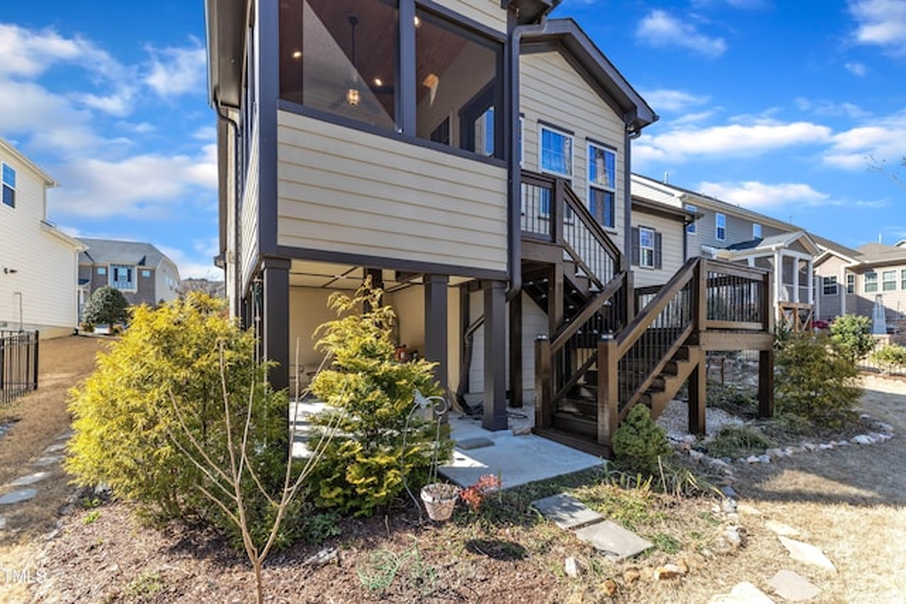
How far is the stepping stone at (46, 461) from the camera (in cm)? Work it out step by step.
Opposite edges: (33, 463), (61, 458)
True span ≈ 31.4 cm
Span in the image = sqrt((61 - 33)^2 + (463 - 458)^2) = 28 px
Focal length ≈ 450 px
Distance from the camera = focal length * true span / span in the image = 450 * 31.4 / 28 = 504.6 cm
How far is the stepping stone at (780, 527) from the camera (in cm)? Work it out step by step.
Opposite edges: (764, 523), (800, 536)
True span ≈ 31.2 cm
Span in the image = sqrt((800 - 764)^2 + (536 - 523)^2) = 38 px
Distance from the camera = focal length * true span / span in the image = 450 * 31.2 / 38 = 369.5 cm
